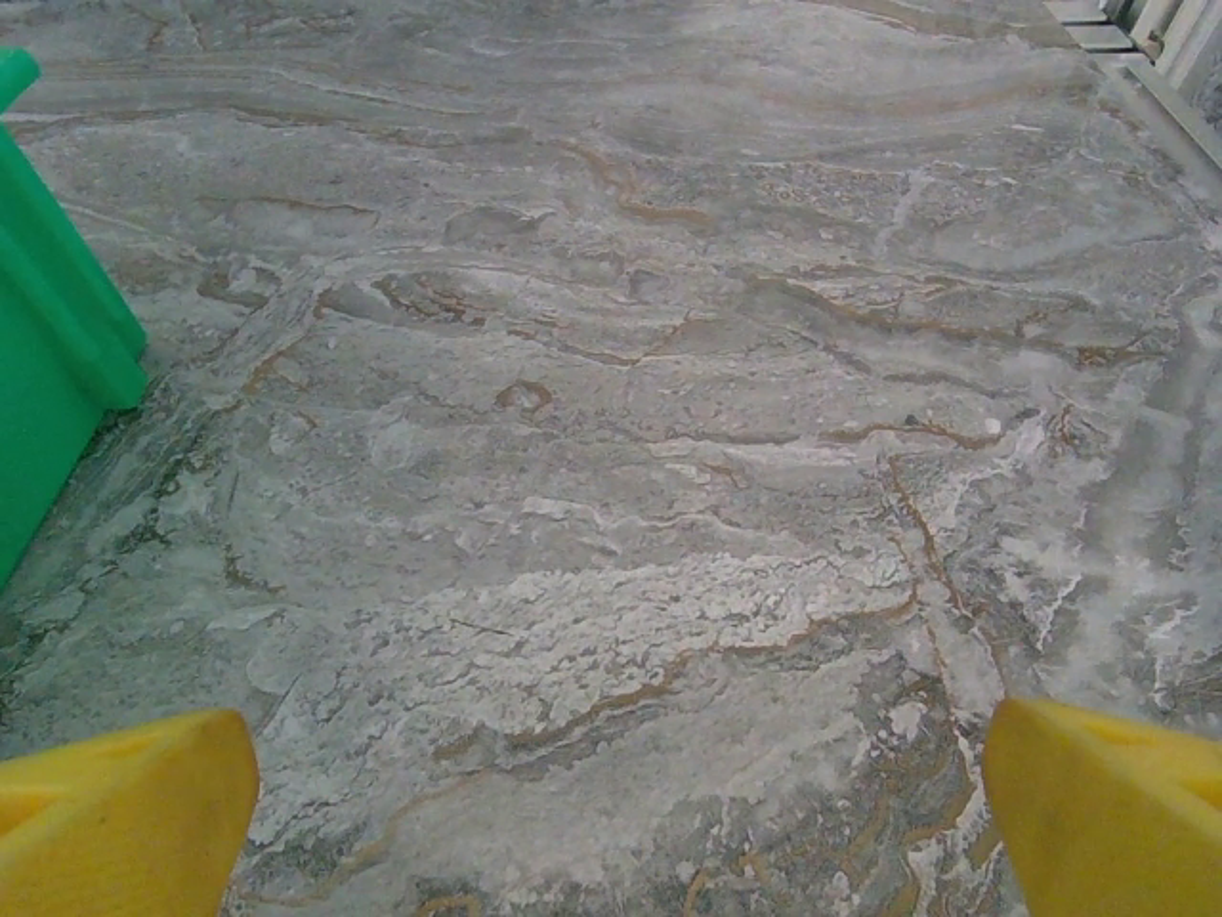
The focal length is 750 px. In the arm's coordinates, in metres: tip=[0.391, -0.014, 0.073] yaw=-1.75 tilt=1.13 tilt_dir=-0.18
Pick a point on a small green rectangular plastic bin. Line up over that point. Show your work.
Small green rectangular plastic bin: pixel (69, 333)
Where the gripper would land: (624, 845)
Offset right in the picture ~ -0.127 m
Offset up in the picture ~ 0.101 m
Picture right, in the arm's axes = (cos(yaw), sin(yaw)) = (cos(-1.75), sin(-1.75)) = (-0.178, -0.984)
Picture up, in the arm's axes = (-sin(yaw), cos(yaw)) = (0.984, -0.178)
Move = offset right * picture right + offset up * picture up = -0.127 * (-0.178, -0.984) + 0.101 * (0.984, -0.178) = (0.122, 0.107) m
New position = tip + move = (0.391, -0.014) + (0.122, 0.107) = (0.513, 0.093) m
Distance to move = sqrt(0.122**2 + 0.107**2) = 0.162 m
Lined up already (within 0.02 m)? 0.162 >= 0.02, so no
